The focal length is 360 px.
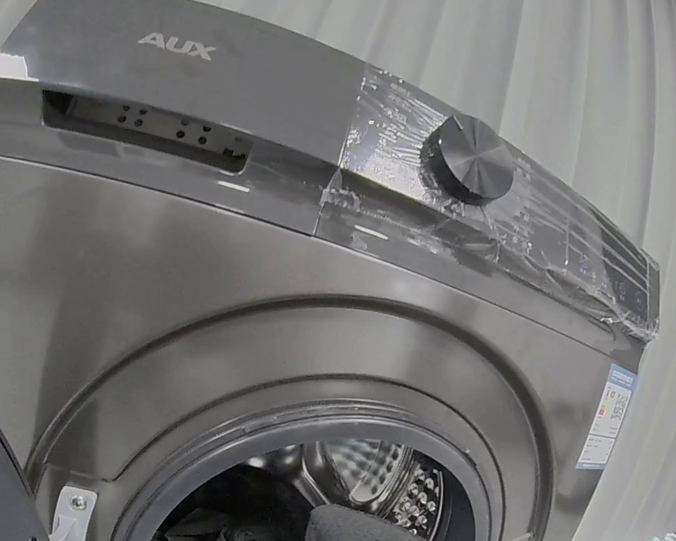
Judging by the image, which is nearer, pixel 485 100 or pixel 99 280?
pixel 99 280

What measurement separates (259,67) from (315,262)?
0.116 m

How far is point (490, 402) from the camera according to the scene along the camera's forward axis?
0.244 m

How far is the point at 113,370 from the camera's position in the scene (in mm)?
172

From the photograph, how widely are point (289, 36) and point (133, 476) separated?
0.923ft

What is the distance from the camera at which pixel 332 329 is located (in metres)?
0.208

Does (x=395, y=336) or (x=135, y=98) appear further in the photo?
(x=395, y=336)

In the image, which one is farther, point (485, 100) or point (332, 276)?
point (485, 100)

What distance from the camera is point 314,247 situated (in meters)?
0.201

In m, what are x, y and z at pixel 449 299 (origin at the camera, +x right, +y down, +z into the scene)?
(0.072, 0.017, 0.226)

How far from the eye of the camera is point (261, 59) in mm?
196

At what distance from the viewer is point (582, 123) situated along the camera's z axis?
82.7cm

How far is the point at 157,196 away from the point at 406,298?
0.152 metres

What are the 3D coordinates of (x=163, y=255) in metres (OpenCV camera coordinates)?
(-0.091, -0.010, 0.179)

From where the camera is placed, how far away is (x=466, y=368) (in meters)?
0.236

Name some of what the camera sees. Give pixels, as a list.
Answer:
- drum [372, 472]

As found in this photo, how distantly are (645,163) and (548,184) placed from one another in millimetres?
1059

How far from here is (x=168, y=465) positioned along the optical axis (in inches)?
7.03
